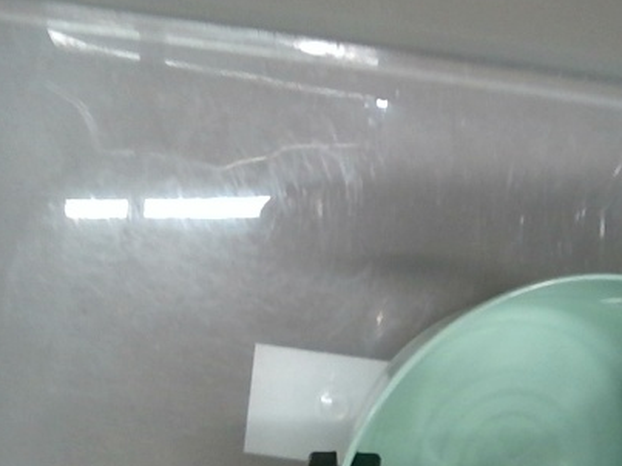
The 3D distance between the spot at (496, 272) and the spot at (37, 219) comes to 0.142 m.
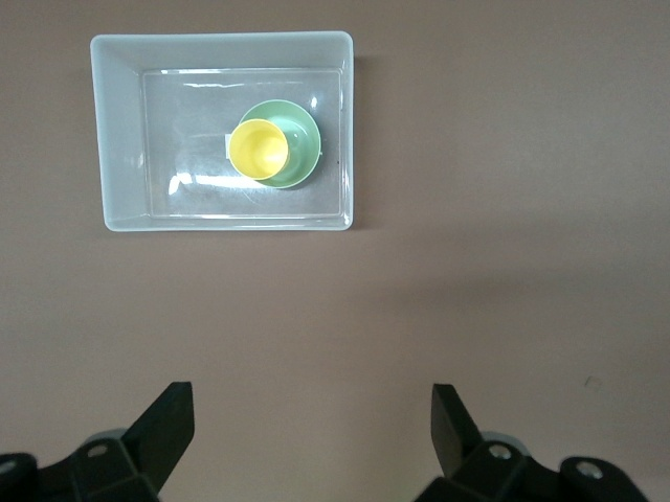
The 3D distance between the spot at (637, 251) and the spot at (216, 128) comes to 0.665 m.
